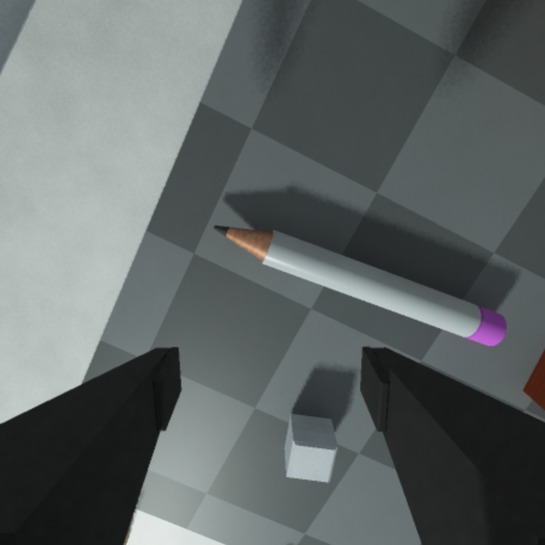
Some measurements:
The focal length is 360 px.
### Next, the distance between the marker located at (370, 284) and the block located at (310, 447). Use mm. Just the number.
72

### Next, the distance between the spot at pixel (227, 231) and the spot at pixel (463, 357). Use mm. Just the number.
116

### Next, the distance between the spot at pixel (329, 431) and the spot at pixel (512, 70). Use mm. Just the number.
158

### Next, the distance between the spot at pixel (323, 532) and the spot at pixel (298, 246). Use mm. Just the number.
152

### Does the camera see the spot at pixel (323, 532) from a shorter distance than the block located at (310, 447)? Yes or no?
No

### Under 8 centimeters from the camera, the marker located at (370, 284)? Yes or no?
No

